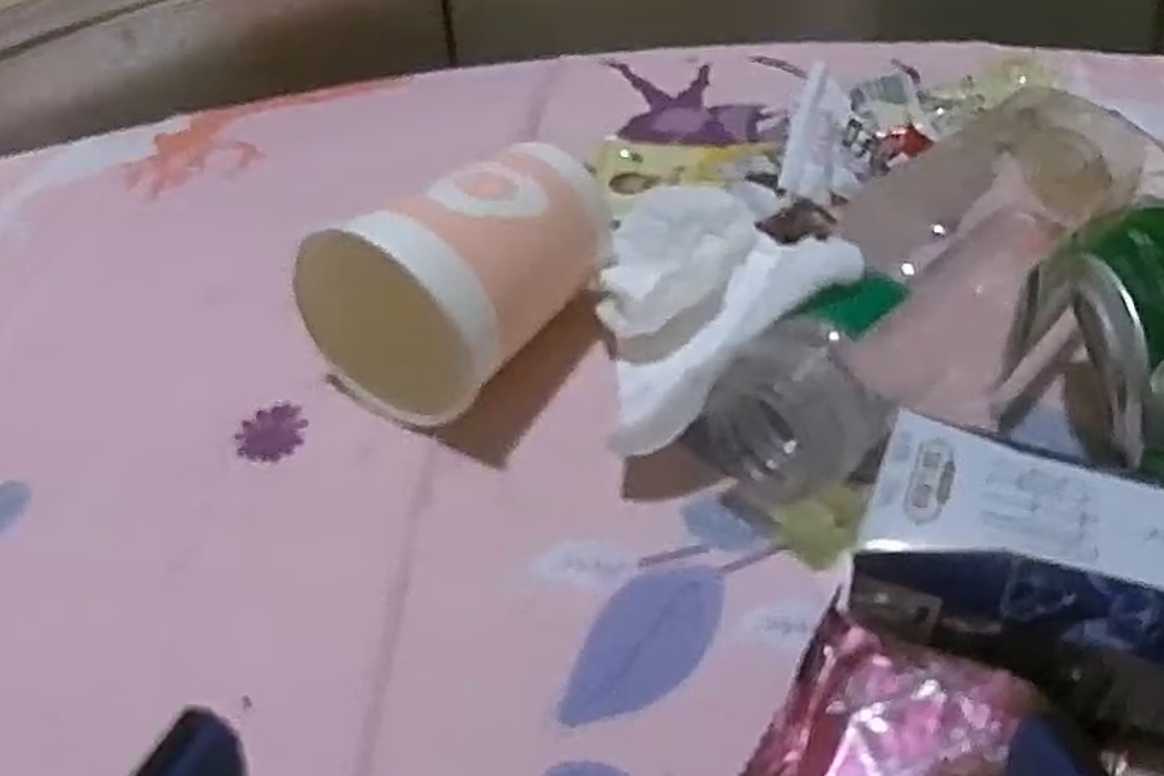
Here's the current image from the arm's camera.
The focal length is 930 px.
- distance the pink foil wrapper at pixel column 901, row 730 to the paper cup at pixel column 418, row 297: 15.7 centimeters
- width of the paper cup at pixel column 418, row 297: 5.3 centimeters
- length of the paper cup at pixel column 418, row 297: 9.7 centimeters
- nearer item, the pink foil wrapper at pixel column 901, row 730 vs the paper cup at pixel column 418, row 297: the pink foil wrapper
